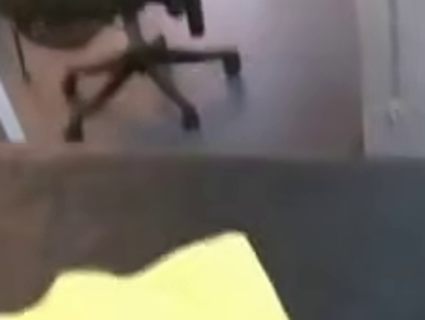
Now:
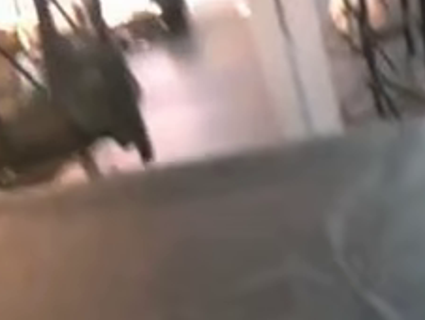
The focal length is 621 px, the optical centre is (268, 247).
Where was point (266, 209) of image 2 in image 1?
[355, 305]
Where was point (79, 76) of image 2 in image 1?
out of view
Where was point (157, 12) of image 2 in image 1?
out of view
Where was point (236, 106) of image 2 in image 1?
out of view
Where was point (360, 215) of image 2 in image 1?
out of view
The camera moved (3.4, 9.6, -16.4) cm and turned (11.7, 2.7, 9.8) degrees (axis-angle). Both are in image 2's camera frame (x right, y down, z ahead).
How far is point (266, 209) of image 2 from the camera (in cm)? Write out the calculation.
In image 1: (355, 305)
Lens distortion: small
With the camera's turn undone = (355, 305) rotated by (-11.7, -2.7, -9.8) degrees = (348, 422)
Shift in y = 422 - 209 = 213 px
Pixels from centre = 422 - 247 = 175 px
Depth = (focal length * move down - pixels from centre * move ahead) / shift = (621 * 9.6 - 175 * (-16.4)) / 213 = (5961.6 - (-2870)) / 213 = 8831.6 / 213 = 41.5 cm
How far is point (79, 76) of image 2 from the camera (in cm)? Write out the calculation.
In image 1: out of view, so can't triangulate
Estimated depth ≈ 185.3 cm
